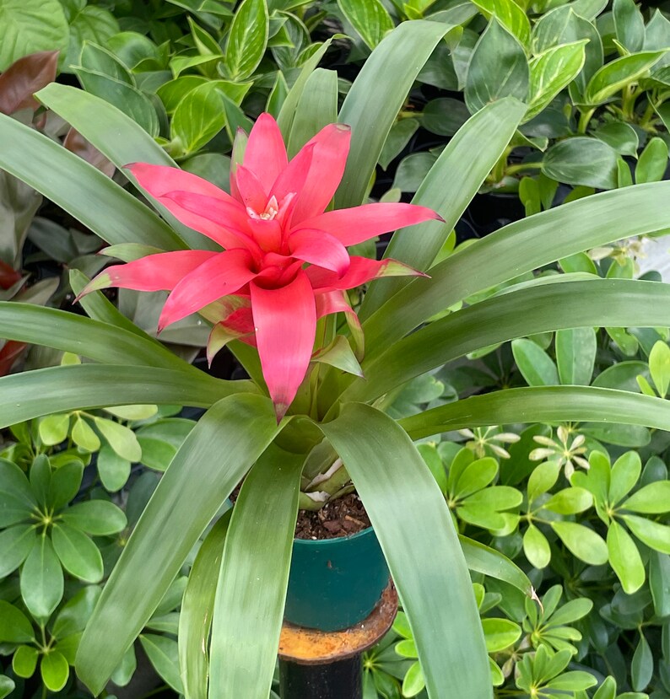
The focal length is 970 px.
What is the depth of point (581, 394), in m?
0.744
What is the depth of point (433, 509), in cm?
66.7
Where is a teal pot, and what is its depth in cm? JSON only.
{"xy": [335, 581], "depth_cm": 80.8}
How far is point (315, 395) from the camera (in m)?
0.820
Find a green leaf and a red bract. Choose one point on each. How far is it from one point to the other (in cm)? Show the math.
Green leaf: at (173, 527), depth ≈ 68.8 cm
Red bract: at (266, 248), depth ≈ 69.7 cm
Difference in the image plane ≈ 20.9 cm
Depth difference = 69.7 - 68.8 = 0.9 cm
Total distance = √(difference in the image plane² + depth difference²) = √(20.9² + 0.9²) = 20.9 cm
